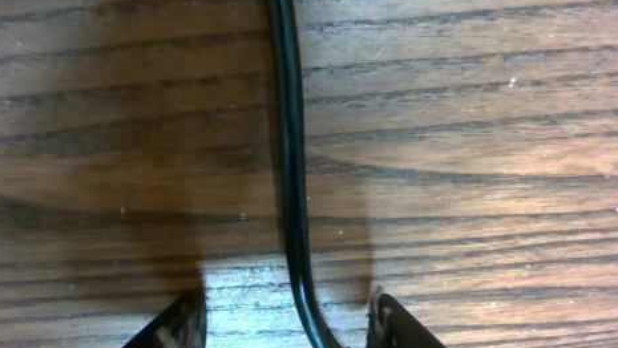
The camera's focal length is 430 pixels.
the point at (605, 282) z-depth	4.5 inches
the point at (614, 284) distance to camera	4.6 inches
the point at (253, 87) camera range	3.2 inches
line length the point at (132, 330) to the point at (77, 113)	1.9 inches
